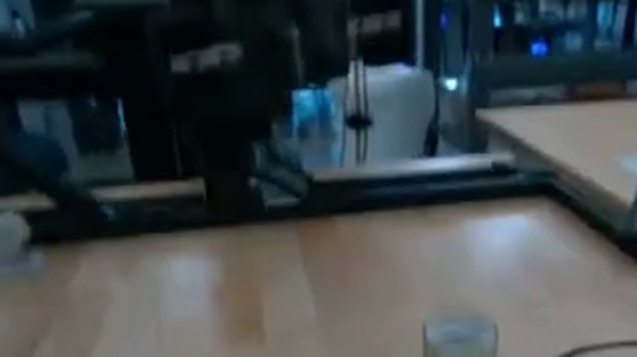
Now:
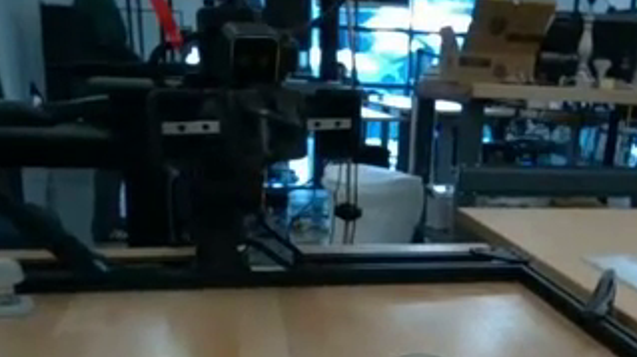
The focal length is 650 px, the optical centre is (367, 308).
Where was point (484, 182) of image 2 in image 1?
[499, 76]
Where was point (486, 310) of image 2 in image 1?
[515, 233]
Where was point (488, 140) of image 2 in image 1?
[498, 23]
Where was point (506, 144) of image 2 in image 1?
[518, 26]
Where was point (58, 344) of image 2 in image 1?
[74, 304]
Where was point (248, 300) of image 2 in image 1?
[264, 238]
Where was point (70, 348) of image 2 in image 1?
[87, 308]
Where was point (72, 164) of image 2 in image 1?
[66, 93]
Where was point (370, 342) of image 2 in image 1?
[396, 279]
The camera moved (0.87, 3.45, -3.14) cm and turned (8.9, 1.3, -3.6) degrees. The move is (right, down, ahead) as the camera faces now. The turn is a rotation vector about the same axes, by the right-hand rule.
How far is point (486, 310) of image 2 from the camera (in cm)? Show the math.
Match in image 1: (515, 233)
Lens distortion: small
Without the rotation = (515, 233) rotated by (-8.9, -1.3, 3.6) degrees = (500, 343)
Parallax in y = 343 - 310 = 33 px
Pixels from centre = 343 - 308 = 35 px
Depth = (focal length · move down - pixels from centre · move ahead) / parallax = (650 · 3.45 - 35 · (-3.14)) / 33 = (2242.5 - (-109.9)) / 33 = 2352.4 / 33 = 71.3 cm
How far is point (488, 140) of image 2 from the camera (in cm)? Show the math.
Match in image 1: (498, 23)
Lens distortion: small
Without the rotation = (498, 23) rotated by (-8.9, -1.3, 3.6) degrees = (490, 145)
Parallax in y = 145 - 140 = 5 px, too small to triangulate
Estimated depth ≈ 270.4 cm
